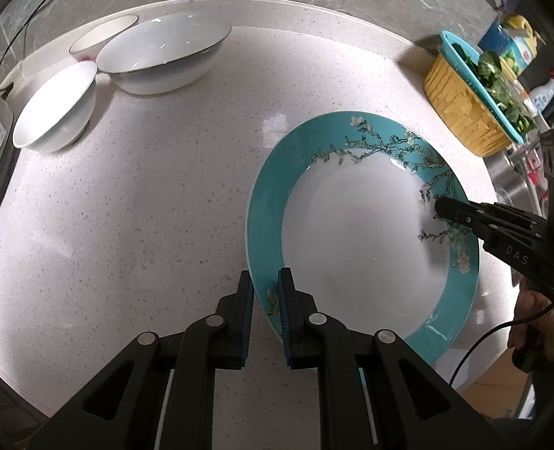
How do the point at (230, 130) and the point at (358, 240) compare, which is closer to the camera?
Answer: The point at (358, 240).
The point at (325, 43) is how far from the point at (385, 249)?
Answer: 38.5 cm.
From this vantage point, how far off is the point at (208, 115)?
Answer: 20.1 cm.
